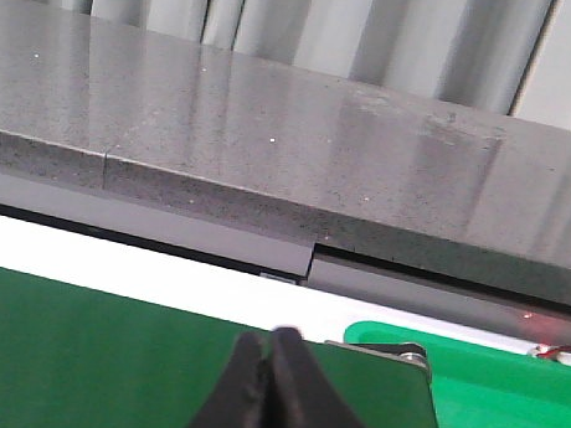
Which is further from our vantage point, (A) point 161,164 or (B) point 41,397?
(A) point 161,164

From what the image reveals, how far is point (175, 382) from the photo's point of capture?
1.238 ft

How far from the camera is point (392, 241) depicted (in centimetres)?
60.5

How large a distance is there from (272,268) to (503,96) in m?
0.714

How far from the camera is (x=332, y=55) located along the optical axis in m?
1.145

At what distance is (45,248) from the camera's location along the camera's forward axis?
0.594 meters

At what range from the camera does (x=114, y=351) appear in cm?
38.9

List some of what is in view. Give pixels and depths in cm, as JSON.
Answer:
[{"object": "bright green tray", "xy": [541, 423], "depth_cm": 53.6}, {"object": "grey stone ledge", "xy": [243, 149], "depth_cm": 69.3}, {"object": "belt", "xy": [58, 362], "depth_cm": 36.9}]

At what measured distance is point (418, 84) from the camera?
3.803 feet

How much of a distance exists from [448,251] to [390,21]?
25.88 inches

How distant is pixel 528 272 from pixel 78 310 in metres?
0.421

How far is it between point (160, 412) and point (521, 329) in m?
0.431

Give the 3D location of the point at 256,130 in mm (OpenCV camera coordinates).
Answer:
(-37, -105, 765)

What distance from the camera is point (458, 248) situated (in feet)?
1.972

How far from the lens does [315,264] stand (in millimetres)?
640

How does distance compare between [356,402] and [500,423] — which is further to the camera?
[500,423]

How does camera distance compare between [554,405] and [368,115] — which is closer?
[554,405]

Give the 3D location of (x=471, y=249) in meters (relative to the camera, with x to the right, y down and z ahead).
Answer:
(0.179, 0.035, 0.601)
